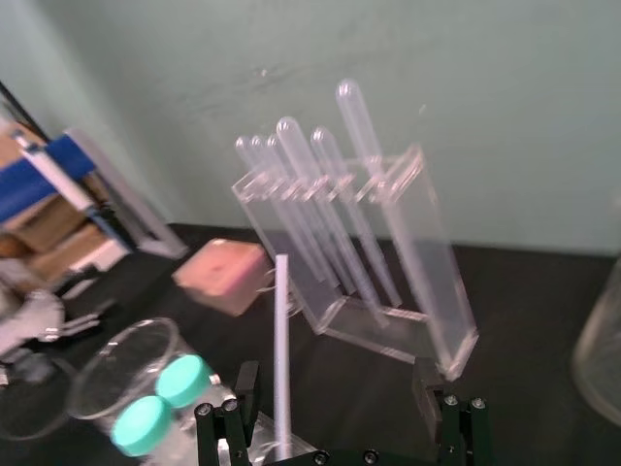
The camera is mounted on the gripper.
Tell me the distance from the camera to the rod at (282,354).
240 mm
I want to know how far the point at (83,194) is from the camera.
602 mm
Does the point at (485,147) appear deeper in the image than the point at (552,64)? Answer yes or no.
Yes
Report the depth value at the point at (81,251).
1653 mm
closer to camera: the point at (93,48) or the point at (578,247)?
The point at (578,247)
